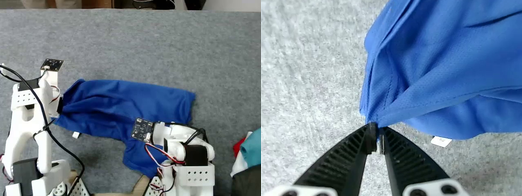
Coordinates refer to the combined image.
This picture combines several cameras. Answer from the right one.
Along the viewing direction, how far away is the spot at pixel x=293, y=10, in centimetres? 13.8 centimetres
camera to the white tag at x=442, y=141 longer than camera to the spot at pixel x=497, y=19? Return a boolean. true
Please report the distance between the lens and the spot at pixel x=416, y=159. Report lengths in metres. 0.095 metres
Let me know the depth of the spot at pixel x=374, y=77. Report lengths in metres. 0.138 metres
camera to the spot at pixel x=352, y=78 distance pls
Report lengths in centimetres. 15.6 centimetres
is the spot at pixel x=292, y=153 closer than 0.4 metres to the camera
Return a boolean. true
